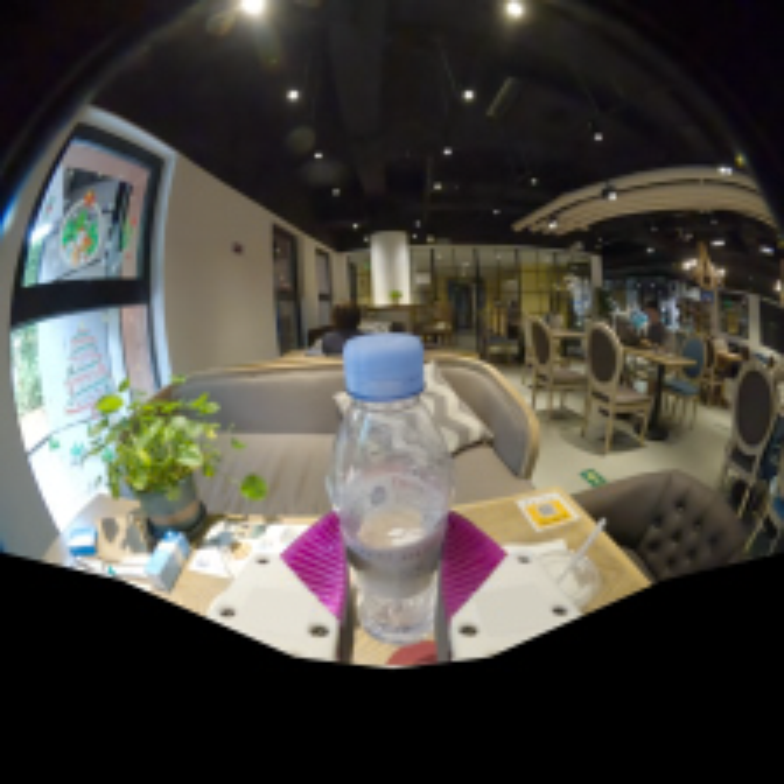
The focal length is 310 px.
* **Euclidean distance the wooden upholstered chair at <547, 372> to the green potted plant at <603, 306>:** 398.7 centimetres
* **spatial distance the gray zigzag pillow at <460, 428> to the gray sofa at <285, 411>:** 81.4 centimetres
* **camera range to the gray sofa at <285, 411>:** 140.0 centimetres
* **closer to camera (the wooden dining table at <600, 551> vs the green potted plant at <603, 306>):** the wooden dining table
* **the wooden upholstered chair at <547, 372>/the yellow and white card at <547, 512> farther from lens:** the wooden upholstered chair
